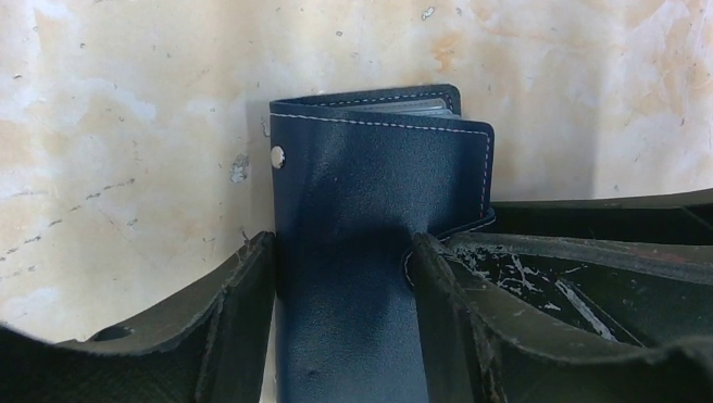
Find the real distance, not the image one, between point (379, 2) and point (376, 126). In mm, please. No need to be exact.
48 mm.
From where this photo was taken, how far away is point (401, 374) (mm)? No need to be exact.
161 mm.
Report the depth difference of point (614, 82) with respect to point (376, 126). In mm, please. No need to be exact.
63 mm.
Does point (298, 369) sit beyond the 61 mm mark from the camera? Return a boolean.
True
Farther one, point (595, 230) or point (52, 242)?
Point (595, 230).
